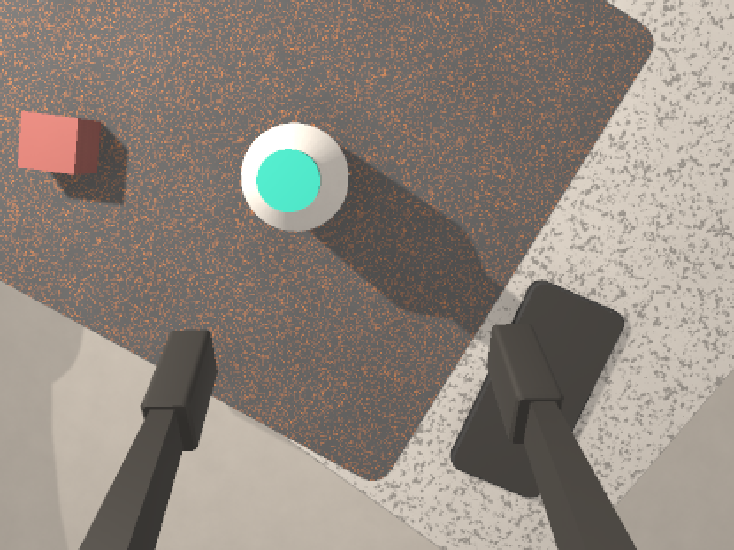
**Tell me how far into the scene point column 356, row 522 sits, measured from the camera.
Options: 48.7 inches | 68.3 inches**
48.7 inches

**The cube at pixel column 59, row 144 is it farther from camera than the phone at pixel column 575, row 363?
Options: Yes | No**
No

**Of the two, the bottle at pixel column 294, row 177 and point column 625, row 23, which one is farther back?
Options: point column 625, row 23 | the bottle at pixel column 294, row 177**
point column 625, row 23

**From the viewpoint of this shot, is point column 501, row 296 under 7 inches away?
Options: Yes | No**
No

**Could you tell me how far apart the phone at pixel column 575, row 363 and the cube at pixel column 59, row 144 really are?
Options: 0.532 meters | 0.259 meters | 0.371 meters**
0.371 meters

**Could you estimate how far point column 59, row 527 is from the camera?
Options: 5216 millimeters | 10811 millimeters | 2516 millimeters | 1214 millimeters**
1214 millimeters

